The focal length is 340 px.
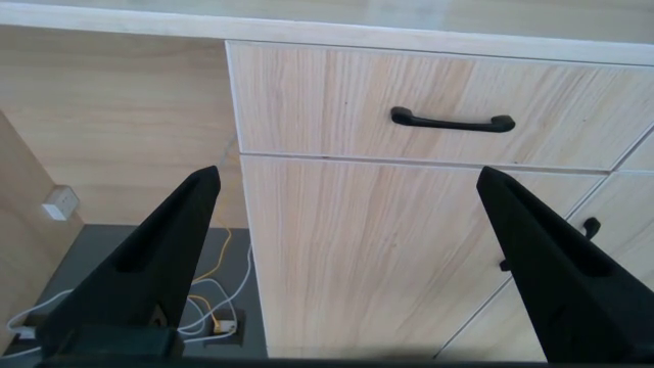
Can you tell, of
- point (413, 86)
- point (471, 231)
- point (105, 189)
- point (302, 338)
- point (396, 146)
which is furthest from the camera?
point (105, 189)

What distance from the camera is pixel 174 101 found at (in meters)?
0.933

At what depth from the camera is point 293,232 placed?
18.88 inches

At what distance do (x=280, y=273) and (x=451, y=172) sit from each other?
0.320 metres

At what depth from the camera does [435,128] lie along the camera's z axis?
0.329 metres

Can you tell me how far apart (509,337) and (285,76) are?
781 millimetres

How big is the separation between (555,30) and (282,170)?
284 millimetres

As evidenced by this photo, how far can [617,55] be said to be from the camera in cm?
29.6

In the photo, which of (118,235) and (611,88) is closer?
(611,88)

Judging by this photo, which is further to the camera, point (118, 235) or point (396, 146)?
point (118, 235)

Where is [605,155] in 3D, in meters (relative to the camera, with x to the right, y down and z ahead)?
(0.299, -0.040, 0.378)

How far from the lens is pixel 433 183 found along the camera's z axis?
408 millimetres

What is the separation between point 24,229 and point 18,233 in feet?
0.054

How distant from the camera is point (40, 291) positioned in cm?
112.7

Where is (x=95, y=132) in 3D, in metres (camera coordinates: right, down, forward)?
(-0.683, -0.177, 1.011)

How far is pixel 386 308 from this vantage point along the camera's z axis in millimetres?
666

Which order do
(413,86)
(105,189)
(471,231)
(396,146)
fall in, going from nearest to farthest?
(413,86), (396,146), (471,231), (105,189)

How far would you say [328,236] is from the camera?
48.9cm

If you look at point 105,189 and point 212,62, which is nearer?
point 212,62

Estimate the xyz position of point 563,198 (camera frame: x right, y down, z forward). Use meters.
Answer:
(0.290, 0.007, 0.430)

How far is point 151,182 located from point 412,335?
3.078 ft

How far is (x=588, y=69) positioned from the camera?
304 millimetres

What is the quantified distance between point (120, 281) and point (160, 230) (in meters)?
0.020
